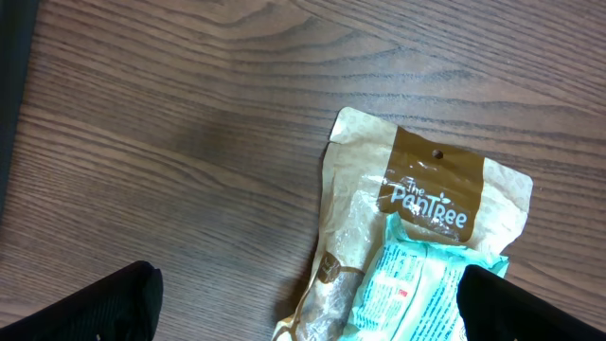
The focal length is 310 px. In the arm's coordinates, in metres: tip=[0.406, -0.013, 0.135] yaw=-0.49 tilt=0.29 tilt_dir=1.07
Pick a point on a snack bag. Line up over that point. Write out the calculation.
Snack bag: at (404, 309)
Spot straight below the gripper: (302, 184)
Offset right in the image ≈ 0.066 m
Offset up in the image ≈ -0.071 m
Image right, in the arm's axes = (cos(yaw), sin(yaw)) = (cos(-0.49), sin(-0.49)) = (0.882, -0.471)
Image up, in the arm's axes = (-sin(yaw), cos(yaw)) = (0.471, 0.882)
Move = offset right × image right + offset up × image up = 0.066 × (0.882, -0.471) + (-0.071) × (0.471, 0.882) = (0.025, -0.094) m
Goal = tip + move = (0.406, -0.013) + (0.025, -0.094) = (0.431, -0.107) m
Distance to move = √(0.025² + (-0.094)²) = 0.097 m
Lined up to begin with (within 0.02 m)? 0.097 ≥ 0.02, so no
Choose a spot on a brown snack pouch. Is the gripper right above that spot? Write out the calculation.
Brown snack pouch: at (457, 195)
Spot straight below the gripper: (302, 184)
Offset right in the image ≈ 0.106 m
Offset up in the image ≈ -0.001 m
Image right, in the arm's axes = (cos(yaw), sin(yaw)) = (cos(-0.49), sin(-0.49)) = (0.882, -0.471)
Image up, in the arm's axes = (-sin(yaw), cos(yaw)) = (0.471, 0.882)
Move = offset right × image right + offset up × image up = 0.106 × (0.882, -0.471) + (-0.001) × (0.471, 0.882) = (0.093, -0.051) m
Goal = tip + move = (0.406, -0.013) + (0.093, -0.051) = (0.499, -0.064) m
Distance to move = √(0.093² + (-0.051)²) = 0.106 m
Lined up (within 0.02 m)? 0.106 ≥ 0.02, so no
